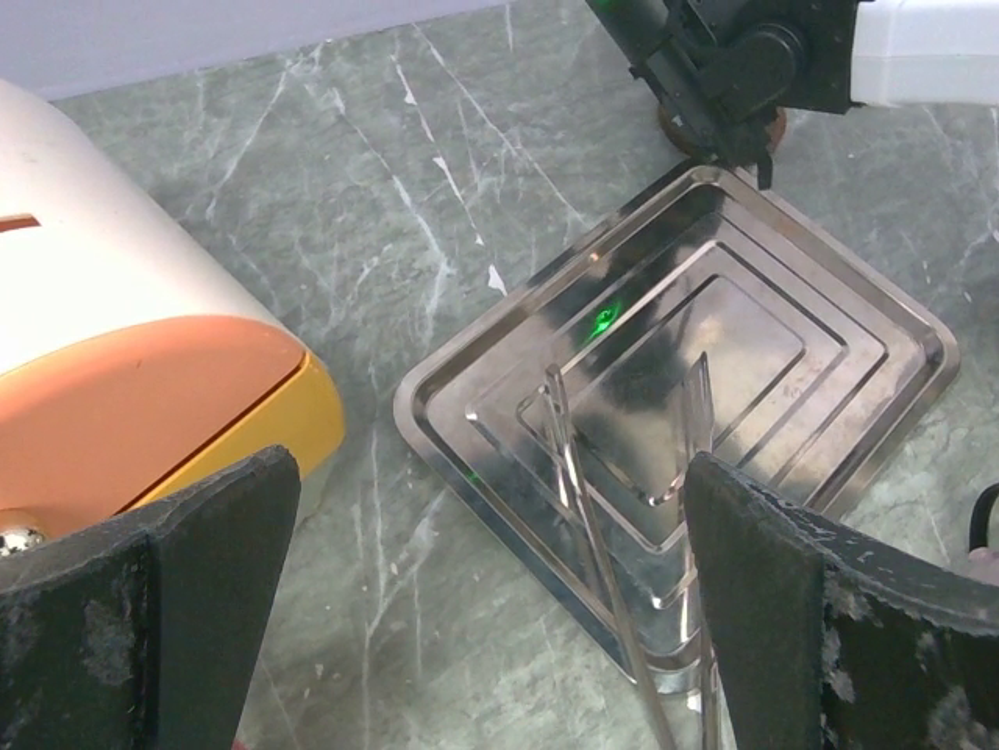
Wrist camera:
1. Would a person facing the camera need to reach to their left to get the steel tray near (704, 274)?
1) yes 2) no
1) yes
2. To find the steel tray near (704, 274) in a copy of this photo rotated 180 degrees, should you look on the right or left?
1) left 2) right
1) left
